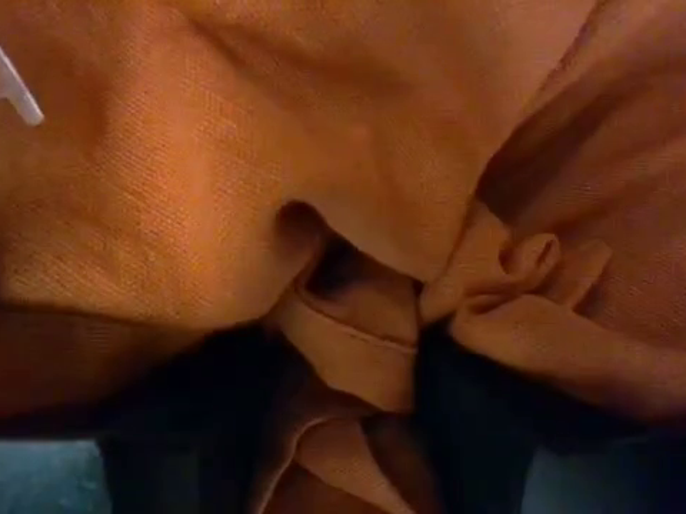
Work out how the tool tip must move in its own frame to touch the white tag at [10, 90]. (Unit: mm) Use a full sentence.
The fingertips will meet the white tag at [10, 90] after a gripper-frame move of 51mm to the left, 56mm up and 23mm back.
